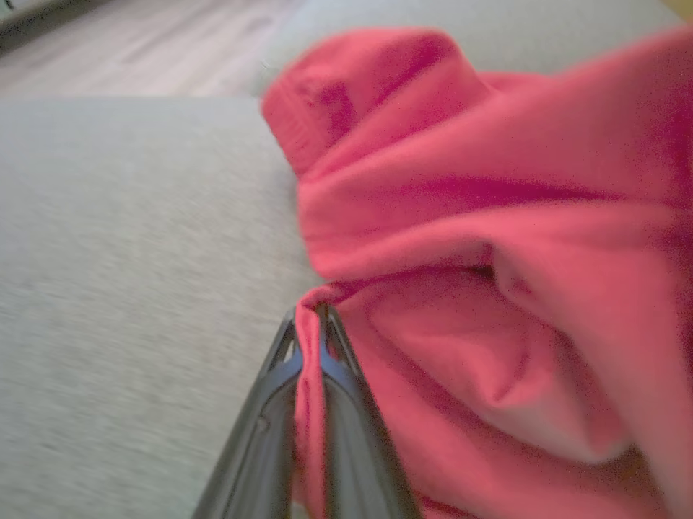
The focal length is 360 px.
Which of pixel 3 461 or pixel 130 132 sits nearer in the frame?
pixel 3 461

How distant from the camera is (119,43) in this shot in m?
1.578

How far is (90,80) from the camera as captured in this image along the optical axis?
50.78 inches

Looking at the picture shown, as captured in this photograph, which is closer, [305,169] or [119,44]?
[305,169]

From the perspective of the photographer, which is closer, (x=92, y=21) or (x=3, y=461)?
(x=3, y=461)

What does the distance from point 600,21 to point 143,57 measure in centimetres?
159.3

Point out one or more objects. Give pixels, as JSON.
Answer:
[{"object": "garment", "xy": [494, 217]}]

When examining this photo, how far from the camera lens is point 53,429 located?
9.7cm

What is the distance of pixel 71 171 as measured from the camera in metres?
0.195

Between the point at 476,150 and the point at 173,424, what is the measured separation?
0.116 metres

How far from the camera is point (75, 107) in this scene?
10.79 inches

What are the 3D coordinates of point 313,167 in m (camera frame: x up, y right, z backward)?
(0.034, -0.013, -0.137)

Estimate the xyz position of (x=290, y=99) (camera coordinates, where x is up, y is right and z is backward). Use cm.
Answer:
(6.2, -2.2, -14.2)

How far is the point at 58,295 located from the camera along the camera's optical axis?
13.1 cm

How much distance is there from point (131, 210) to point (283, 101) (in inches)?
3.64

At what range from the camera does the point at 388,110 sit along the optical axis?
0.126 m

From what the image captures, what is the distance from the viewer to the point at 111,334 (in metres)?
0.119

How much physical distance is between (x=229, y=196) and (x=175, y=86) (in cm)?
128.8
